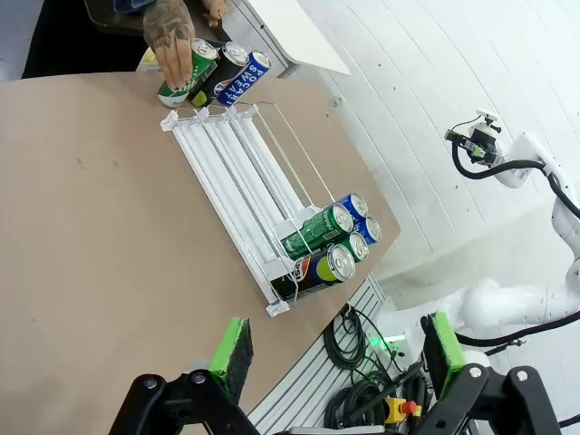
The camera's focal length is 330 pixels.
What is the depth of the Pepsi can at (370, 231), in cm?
63.4
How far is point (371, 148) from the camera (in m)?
2.010
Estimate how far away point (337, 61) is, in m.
1.433
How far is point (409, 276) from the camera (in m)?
2.105
